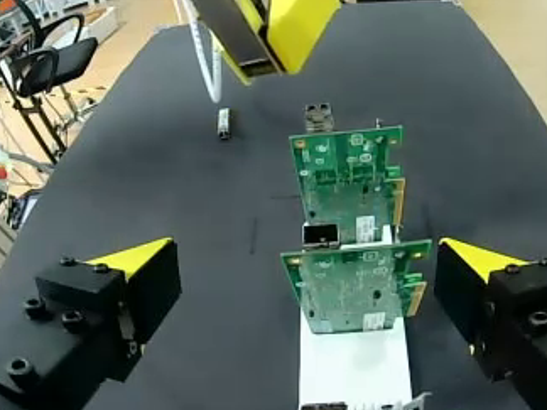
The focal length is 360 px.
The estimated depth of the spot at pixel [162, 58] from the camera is 62.6 cm.
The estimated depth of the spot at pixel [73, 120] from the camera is 178.5 cm.
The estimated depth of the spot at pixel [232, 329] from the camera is 28.8 cm.
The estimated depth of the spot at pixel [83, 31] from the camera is 260.1 cm.
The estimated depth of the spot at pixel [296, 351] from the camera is 26.6 cm.
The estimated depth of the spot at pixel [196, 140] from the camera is 45.0 cm.
